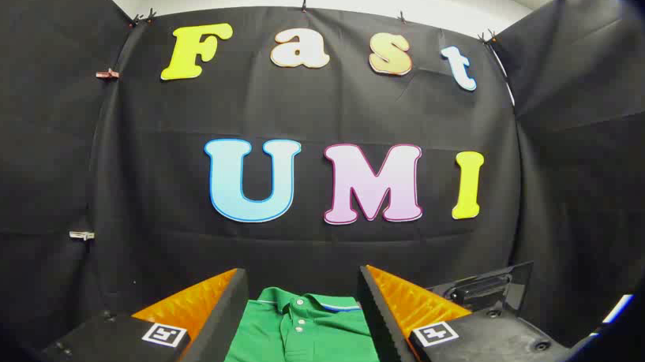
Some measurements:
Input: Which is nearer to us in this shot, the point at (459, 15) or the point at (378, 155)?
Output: It looks like the point at (378, 155) is nearer.
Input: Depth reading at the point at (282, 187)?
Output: About 34.0 inches from the camera.
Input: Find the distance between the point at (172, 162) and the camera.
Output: Around 31.6 inches.
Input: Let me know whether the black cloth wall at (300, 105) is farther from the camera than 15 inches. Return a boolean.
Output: True
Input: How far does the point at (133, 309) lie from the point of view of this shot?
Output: Approximately 28.0 inches.
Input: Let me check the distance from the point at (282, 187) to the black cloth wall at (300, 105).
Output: They're about 13.4 inches apart.
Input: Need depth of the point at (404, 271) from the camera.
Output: It's 35.8 inches away.
